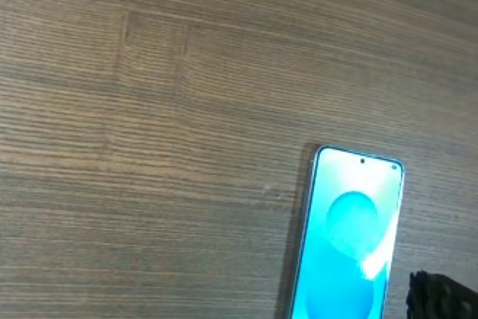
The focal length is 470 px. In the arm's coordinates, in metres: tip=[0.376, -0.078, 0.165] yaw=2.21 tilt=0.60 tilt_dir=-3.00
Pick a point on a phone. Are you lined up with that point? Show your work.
Phone: at (358, 179)
Where the gripper would land if lowered vertically: (98, 206)
Offset right in the picture ≈ 0.168 m
Offset up in the picture ≈ 0.013 m
Picture right, in the arm's axes = (cos(yaw), sin(yaw)) = (cos(2.21), sin(2.21)) = (-0.597, 0.803)
Picture up, in the arm's axes = (-sin(yaw), cos(yaw)) = (-0.803, -0.597)
Move = offset right · picture right + offset up · picture up = 0.168 · (-0.597, 0.803) + 0.013 · (-0.803, -0.597) = (-0.111, 0.127) m
New position = tip + move = (0.376, -0.078) + (-0.111, 0.127) = (0.265, 0.049) m
Length of the move = √((-0.111)² + 0.127²) = 0.169 m
Lined up (within 0.02 m)? 0.169 ≥ 0.02, so no
